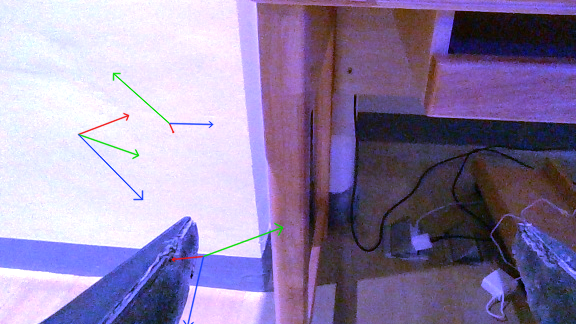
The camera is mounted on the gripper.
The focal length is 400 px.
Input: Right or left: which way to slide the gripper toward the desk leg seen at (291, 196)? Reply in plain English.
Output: That's left.
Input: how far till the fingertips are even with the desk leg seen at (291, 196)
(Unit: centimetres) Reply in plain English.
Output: It's 23.9 centimetres.
